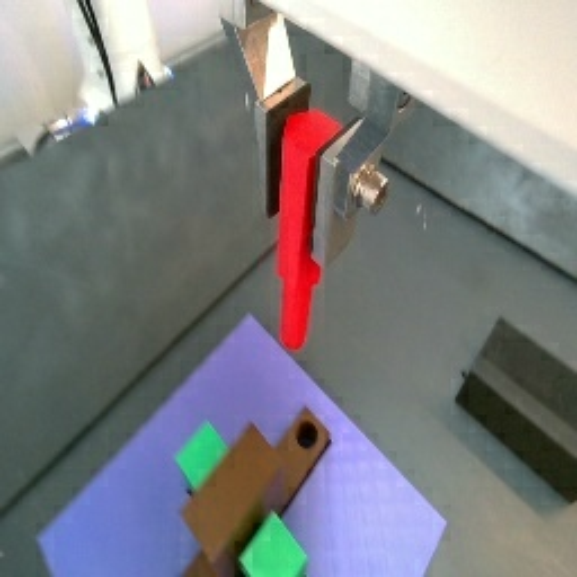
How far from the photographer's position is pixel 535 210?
0.489m

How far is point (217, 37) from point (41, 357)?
0.813m

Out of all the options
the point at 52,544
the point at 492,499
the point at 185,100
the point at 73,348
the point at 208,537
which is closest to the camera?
the point at 208,537

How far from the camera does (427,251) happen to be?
502 millimetres

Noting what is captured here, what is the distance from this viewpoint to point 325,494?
0.289m

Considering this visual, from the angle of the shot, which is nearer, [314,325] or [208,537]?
[208,537]

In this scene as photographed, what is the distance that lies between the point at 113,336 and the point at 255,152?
0.256 meters

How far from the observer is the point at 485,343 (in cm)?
40.4

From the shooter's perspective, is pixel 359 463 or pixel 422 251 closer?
pixel 359 463

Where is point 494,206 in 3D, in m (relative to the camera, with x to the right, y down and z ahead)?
(0.313, -0.093, 0.514)

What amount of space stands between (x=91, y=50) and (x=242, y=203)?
0.890 ft

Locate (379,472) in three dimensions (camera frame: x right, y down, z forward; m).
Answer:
(0.083, 0.115, 0.297)

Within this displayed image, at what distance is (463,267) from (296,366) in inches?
11.24

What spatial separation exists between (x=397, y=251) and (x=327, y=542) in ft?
1.066

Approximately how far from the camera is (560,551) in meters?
0.313

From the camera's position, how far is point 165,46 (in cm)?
86.5

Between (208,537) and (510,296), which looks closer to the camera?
(208,537)

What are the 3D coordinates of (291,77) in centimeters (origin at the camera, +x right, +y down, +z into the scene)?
(0.4, -6.2, 13.6)

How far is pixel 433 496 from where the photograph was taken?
33.7cm

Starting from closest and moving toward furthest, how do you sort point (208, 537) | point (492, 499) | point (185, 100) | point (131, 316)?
point (208, 537) → point (492, 499) → point (131, 316) → point (185, 100)

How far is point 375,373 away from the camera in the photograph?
40.5 centimetres

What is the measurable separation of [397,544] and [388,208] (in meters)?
0.378

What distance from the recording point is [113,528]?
0.909 feet
